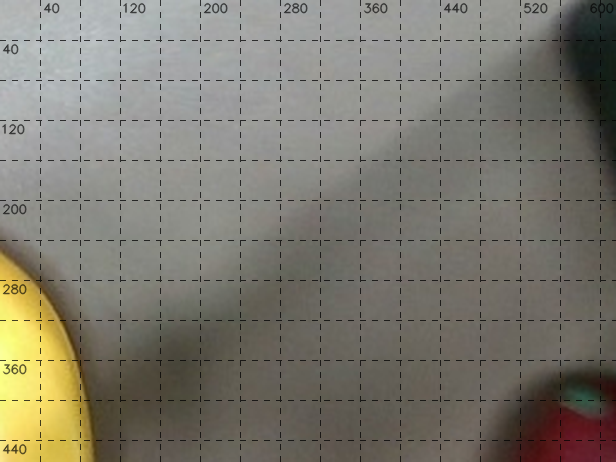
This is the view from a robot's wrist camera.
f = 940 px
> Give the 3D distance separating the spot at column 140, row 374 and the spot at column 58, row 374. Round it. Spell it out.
four centimetres
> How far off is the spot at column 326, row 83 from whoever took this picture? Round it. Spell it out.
twenty-seven centimetres
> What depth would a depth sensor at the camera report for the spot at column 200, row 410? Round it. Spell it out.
twenty-eight centimetres
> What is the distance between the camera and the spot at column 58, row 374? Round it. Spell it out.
twenty-four centimetres
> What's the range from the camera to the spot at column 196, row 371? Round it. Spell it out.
twenty-eight centimetres
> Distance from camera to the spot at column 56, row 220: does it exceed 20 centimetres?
yes
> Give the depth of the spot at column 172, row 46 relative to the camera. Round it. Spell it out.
twenty-six centimetres
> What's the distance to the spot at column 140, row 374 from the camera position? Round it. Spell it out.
twenty-seven centimetres
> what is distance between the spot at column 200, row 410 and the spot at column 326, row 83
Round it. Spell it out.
ten centimetres
